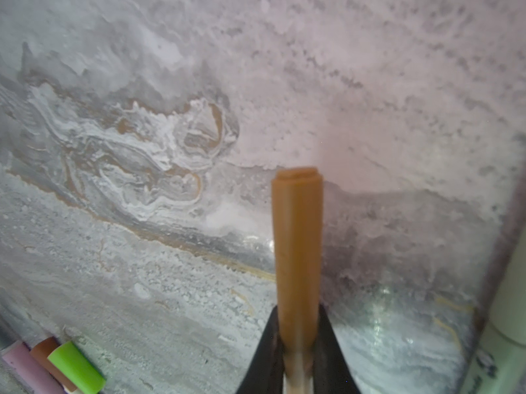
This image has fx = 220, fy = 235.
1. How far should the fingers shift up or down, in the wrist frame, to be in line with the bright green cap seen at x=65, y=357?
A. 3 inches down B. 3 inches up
A
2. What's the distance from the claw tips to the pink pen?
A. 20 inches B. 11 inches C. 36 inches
B
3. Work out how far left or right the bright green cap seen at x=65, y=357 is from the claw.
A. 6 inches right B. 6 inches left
B
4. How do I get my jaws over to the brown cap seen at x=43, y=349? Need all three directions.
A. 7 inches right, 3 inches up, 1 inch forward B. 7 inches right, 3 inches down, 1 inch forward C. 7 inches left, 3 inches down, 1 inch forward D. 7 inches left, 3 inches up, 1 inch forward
C
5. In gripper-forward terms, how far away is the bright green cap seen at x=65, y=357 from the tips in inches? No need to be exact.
1 inch
